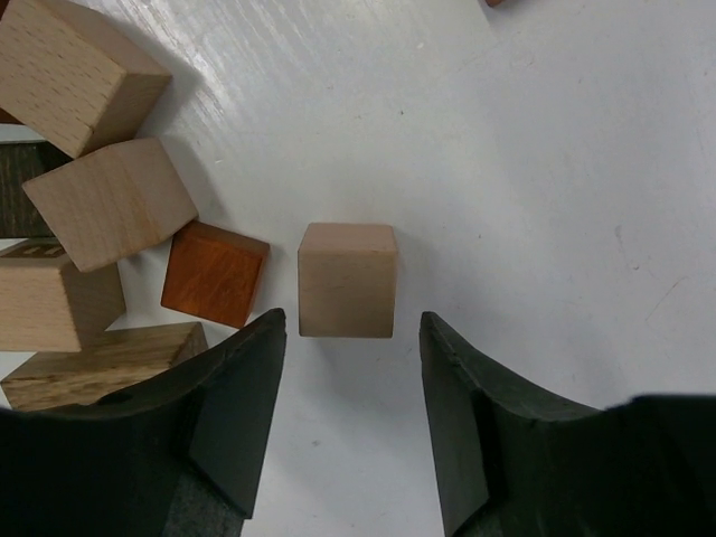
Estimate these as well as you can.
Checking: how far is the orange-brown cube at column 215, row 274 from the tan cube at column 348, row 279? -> approx 4.9 centimetres
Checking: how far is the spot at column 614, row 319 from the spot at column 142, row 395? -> approx 16.6 centimetres
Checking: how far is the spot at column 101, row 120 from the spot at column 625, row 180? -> approx 16.5 centimetres
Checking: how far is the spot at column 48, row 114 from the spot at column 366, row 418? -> approx 15.3 centimetres
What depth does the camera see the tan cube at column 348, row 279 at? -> Around 12.8 centimetres.
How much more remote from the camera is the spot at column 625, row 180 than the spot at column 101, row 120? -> The spot at column 625, row 180 is 3.5 centimetres farther back.
